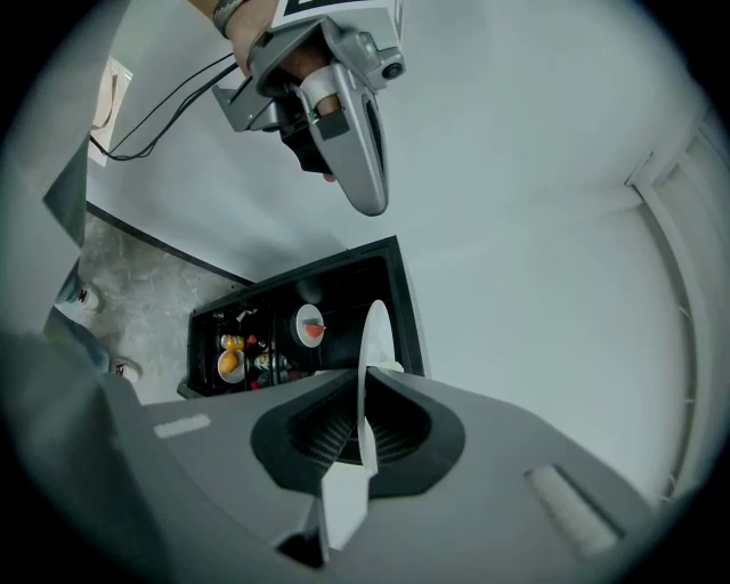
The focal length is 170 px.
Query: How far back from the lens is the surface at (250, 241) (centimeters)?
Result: Approx. 68.1 centimeters.
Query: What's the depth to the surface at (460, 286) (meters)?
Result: Approx. 0.671 meters.
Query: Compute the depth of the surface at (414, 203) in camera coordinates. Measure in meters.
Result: Approx. 0.594 meters.
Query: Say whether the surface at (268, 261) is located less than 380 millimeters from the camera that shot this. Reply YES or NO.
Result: NO.
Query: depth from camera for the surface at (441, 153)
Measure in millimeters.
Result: Approx. 416 millimeters.
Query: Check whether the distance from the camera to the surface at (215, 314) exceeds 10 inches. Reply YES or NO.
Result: YES.
